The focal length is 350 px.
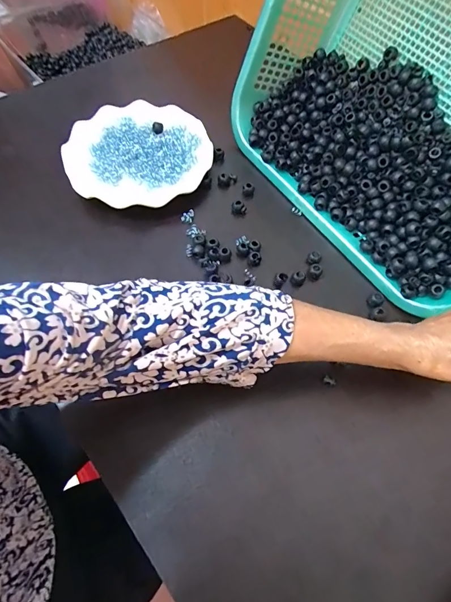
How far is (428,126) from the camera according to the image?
0.389 metres

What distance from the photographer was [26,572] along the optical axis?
32.4cm

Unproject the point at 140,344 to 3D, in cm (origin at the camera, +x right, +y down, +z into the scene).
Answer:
(-5.7, 2.9, 23.7)

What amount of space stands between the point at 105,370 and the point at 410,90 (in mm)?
429

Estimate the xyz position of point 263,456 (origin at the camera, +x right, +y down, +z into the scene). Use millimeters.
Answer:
(35, 144, 325)

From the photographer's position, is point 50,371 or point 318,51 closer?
point 50,371

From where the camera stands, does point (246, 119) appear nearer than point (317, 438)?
No

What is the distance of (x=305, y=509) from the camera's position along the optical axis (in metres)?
0.309

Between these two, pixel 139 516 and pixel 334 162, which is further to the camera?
pixel 334 162

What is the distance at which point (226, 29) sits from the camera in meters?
0.664

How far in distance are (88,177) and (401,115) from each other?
0.381 meters

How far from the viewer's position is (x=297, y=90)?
46.6cm

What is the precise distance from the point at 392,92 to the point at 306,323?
314mm

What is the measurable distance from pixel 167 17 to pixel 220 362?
0.881m

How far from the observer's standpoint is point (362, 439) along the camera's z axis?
334mm

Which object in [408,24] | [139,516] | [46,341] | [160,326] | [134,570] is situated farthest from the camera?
[134,570]

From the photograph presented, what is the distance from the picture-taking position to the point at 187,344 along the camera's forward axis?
24.8 centimetres

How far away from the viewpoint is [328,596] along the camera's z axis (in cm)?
28.5

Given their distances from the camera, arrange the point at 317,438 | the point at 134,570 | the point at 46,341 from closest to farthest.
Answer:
the point at 46,341 < the point at 317,438 < the point at 134,570

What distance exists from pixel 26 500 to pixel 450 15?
680 millimetres

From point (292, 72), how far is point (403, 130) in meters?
0.171

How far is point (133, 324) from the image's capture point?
239mm

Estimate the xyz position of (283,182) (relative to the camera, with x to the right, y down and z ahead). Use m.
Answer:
(0.076, -0.156, 0.461)
